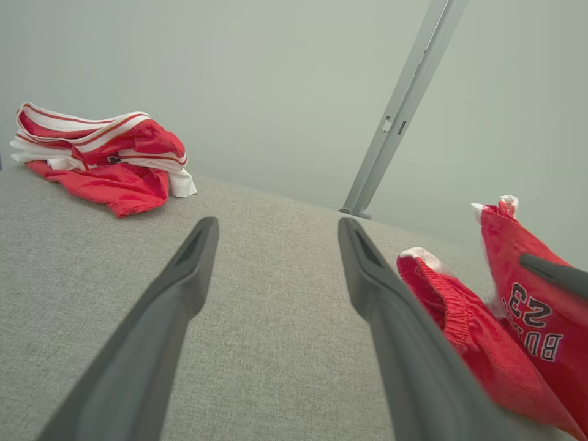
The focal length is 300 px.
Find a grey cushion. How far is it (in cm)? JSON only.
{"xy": [16, 271], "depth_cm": 23.0}
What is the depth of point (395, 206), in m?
0.78
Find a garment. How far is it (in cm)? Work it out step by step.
Position in the image: (114, 158)
Edges: (13, 154), (184, 169)
Apparent span = √((184 − 13)² + (169 − 154)²) = 172 px
True span ≈ 21.7 cm
Distance from the camera = focal length × true span ÷ apparent span = 300 × 21.7 ÷ 172 = 37.8 cm
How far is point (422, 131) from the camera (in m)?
0.70
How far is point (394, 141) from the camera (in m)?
0.71
